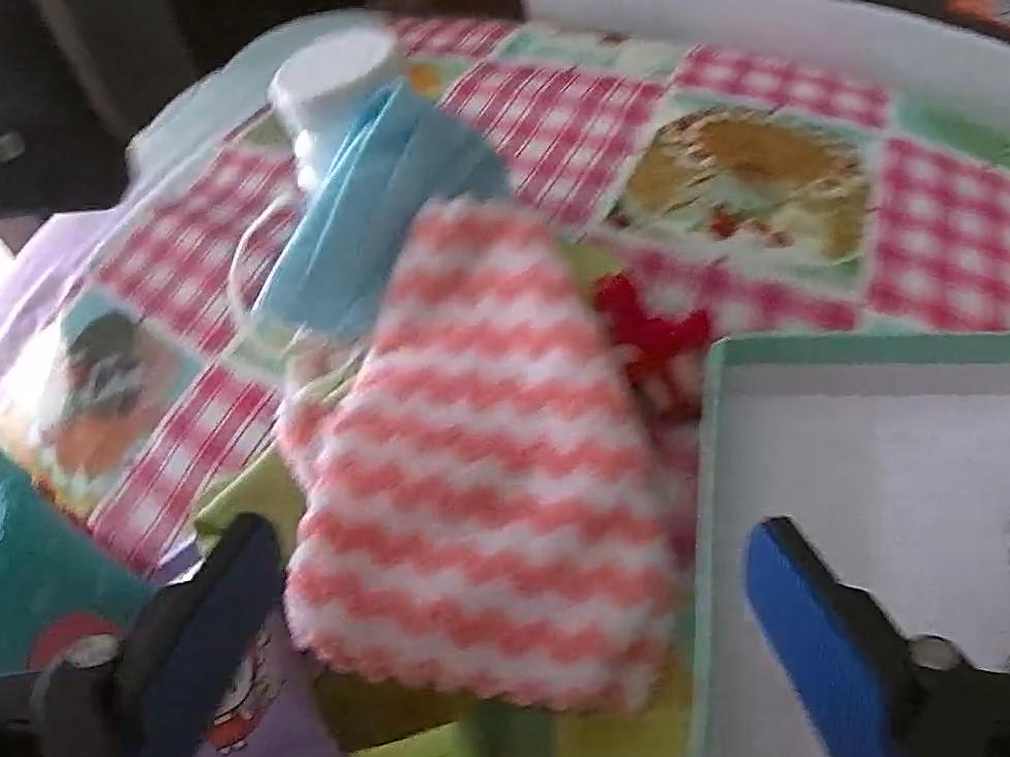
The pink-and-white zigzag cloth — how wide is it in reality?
4.2 in.
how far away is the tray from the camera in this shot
6.9 in.
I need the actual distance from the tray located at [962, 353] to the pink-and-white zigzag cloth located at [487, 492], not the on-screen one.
6.5 in.
